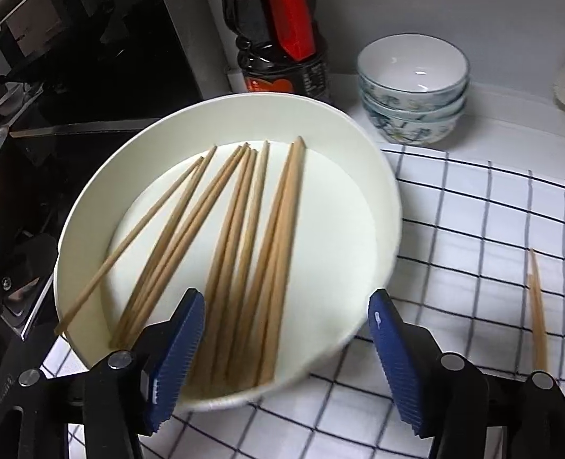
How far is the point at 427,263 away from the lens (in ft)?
0.836

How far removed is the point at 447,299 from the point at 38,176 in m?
0.495

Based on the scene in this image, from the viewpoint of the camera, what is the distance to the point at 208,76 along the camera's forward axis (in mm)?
395

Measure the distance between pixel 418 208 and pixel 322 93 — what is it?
0.162 m

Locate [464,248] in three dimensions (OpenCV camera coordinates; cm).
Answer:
(15.9, 1.8, 25.3)

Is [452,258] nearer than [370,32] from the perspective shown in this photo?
Yes

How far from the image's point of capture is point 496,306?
219 millimetres

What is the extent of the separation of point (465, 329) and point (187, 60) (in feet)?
1.332

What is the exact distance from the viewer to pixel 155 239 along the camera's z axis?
0.296 m

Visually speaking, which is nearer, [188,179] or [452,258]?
[452,258]

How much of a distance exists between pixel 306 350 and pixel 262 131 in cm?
22.2

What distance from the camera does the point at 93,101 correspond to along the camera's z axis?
0.461 metres

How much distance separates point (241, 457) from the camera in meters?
0.194

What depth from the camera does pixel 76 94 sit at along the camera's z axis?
1.508 feet

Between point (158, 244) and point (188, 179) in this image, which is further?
point (188, 179)

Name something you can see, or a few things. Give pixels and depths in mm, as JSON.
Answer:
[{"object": "wide white plate", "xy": [391, 200], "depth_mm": 203}, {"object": "black grid", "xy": [523, 231], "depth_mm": 243}]

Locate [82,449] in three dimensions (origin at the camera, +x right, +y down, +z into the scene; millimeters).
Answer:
(-180, 199, 202)

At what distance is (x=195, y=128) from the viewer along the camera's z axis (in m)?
0.329
